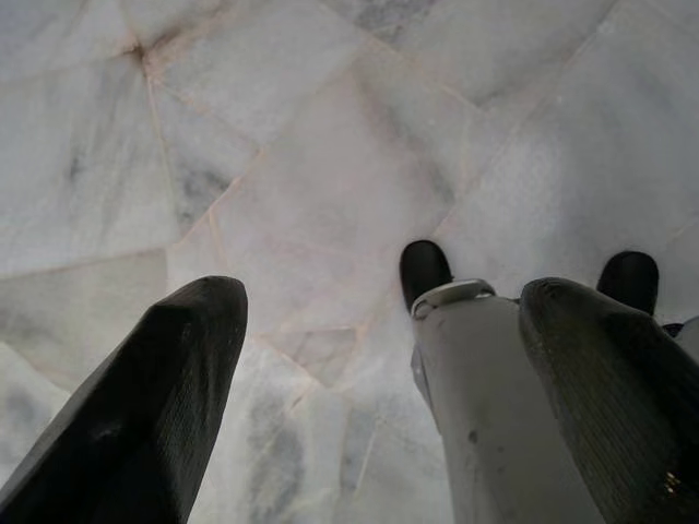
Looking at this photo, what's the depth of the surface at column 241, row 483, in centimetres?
71.5 cm.
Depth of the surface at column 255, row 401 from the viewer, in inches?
27.7 in.
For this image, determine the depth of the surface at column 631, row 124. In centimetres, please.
62.0 cm.
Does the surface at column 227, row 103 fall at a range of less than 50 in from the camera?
Yep.
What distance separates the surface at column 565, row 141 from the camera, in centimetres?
63.0 cm.
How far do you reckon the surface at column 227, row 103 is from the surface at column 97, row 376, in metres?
0.699 m.
